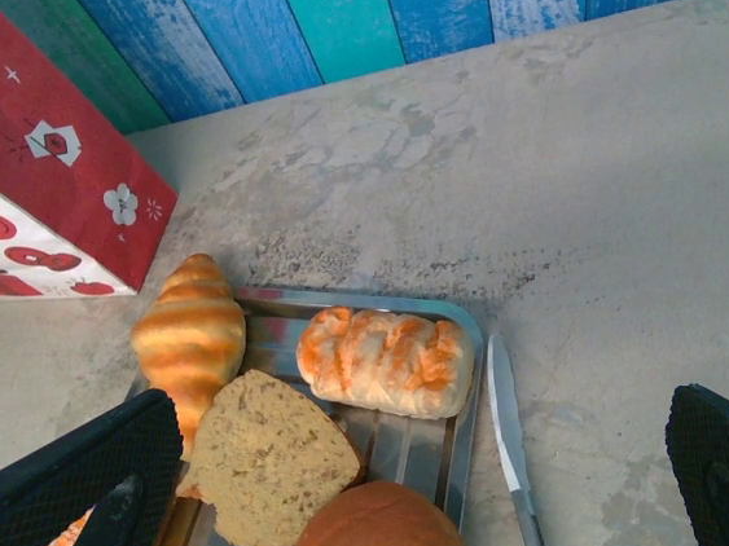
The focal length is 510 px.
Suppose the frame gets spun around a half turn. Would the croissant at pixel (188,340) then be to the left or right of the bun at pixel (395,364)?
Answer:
right
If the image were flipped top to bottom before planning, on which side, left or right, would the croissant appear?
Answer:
left
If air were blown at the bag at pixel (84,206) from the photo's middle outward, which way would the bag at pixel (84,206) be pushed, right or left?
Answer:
left
